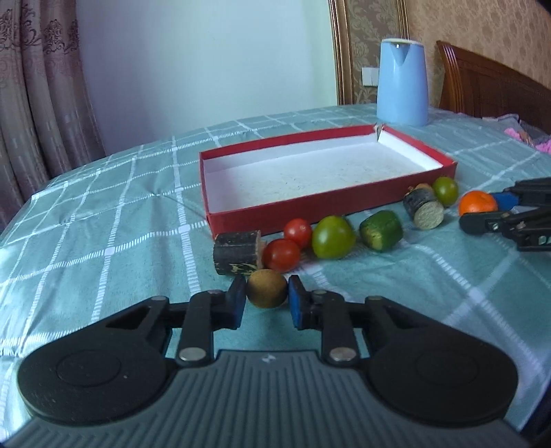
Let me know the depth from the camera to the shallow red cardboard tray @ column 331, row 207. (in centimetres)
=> 24.1
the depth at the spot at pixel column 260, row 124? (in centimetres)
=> 61.8
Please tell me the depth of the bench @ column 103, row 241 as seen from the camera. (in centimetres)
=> 25.1
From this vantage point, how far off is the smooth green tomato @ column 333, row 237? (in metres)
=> 0.189
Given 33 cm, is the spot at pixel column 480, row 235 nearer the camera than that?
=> yes
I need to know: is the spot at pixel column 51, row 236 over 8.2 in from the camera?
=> yes
